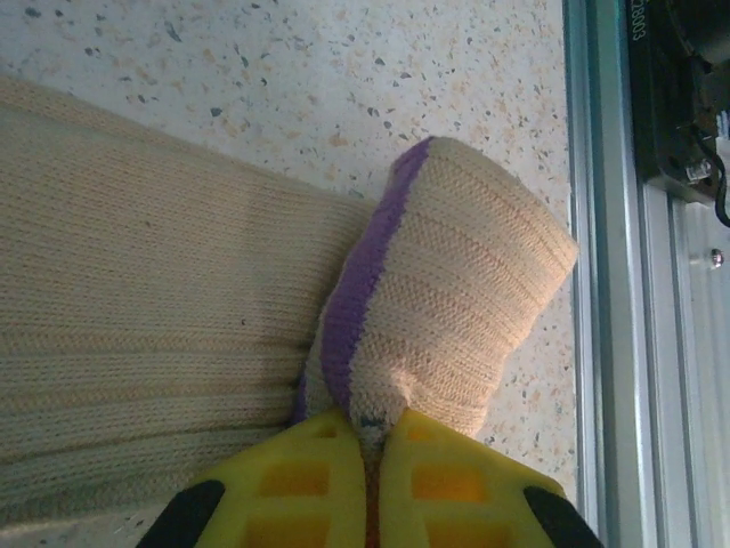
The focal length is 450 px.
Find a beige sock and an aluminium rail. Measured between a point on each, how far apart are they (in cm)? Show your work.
Beige sock: pixel (456, 287), depth ≈ 8.4 cm
Aluminium rail: pixel (605, 287), depth ≈ 20.4 cm
Difference across the image ≈ 9.4 cm
Depth difference = 20.4 - 8.4 = 12.0 cm
Total distance = √(difference across the image² + depth difference²) = √(9.4² + 12.0²) = 15.2 cm
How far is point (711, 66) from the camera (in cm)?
23.9
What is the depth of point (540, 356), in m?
0.164
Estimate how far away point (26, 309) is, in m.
0.079
